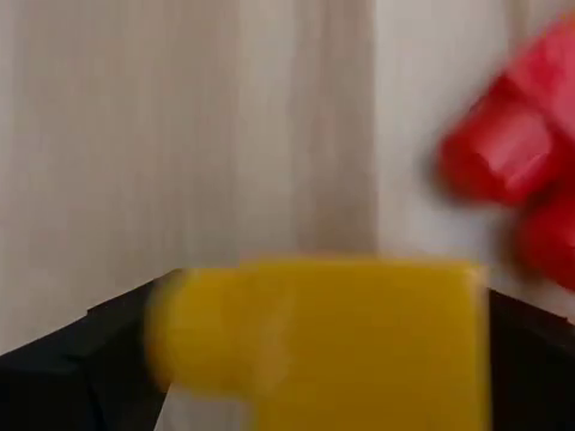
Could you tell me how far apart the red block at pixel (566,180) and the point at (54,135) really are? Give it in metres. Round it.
About 0.17 metres.

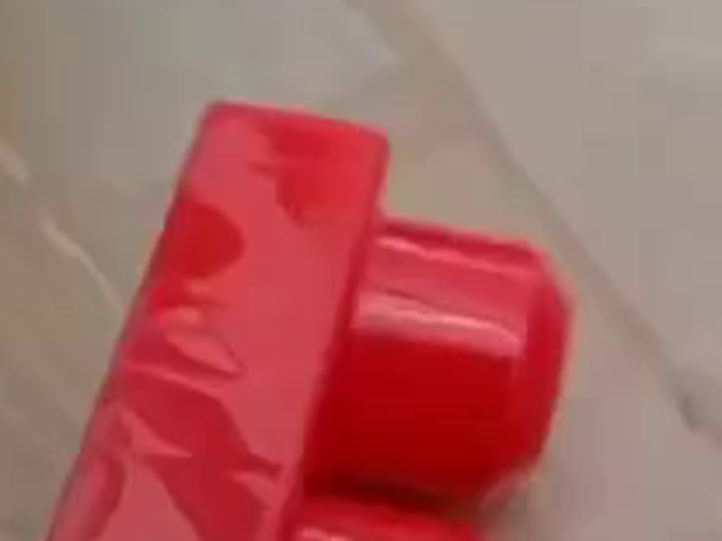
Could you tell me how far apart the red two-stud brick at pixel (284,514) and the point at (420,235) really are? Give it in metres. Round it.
About 0.03 metres.

